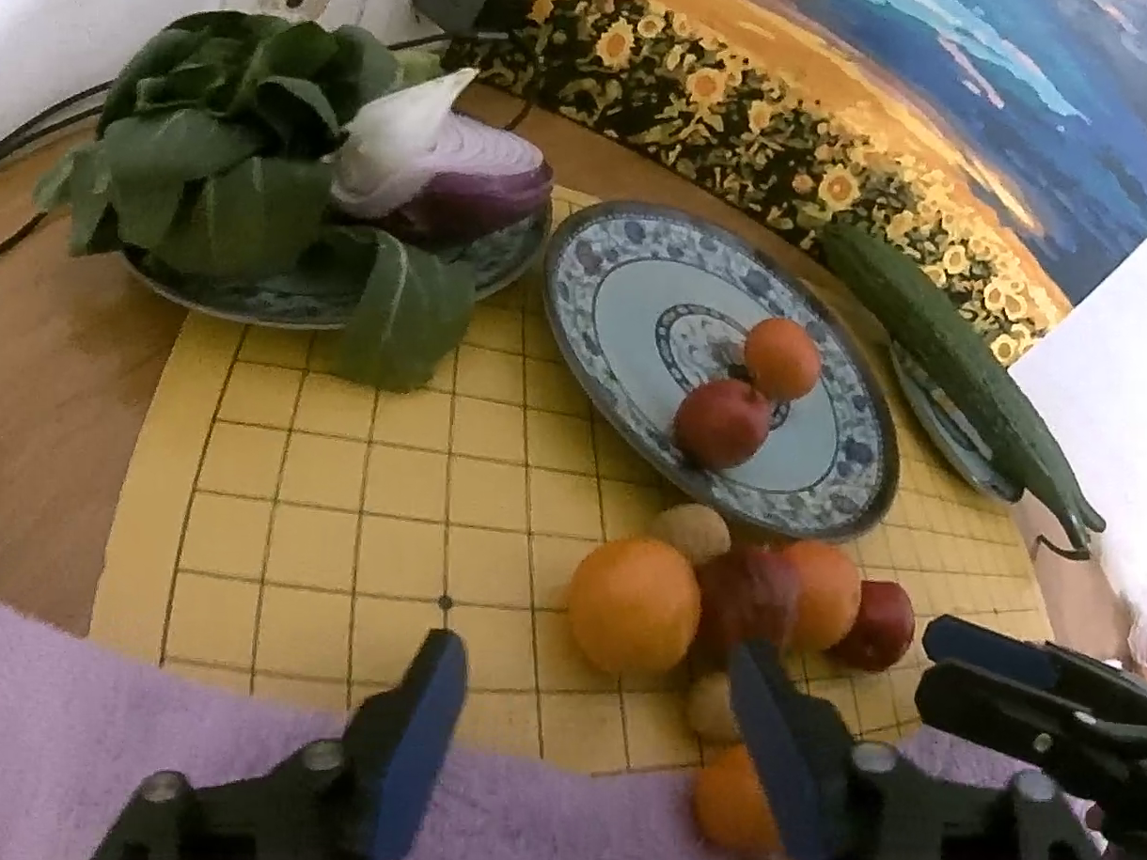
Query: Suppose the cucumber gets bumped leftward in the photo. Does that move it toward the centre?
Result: yes
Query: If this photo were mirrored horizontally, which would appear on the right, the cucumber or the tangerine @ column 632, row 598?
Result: the tangerine
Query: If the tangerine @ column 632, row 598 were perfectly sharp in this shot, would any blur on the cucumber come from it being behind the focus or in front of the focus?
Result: behind the focus
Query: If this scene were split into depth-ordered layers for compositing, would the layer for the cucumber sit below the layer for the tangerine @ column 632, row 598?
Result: yes
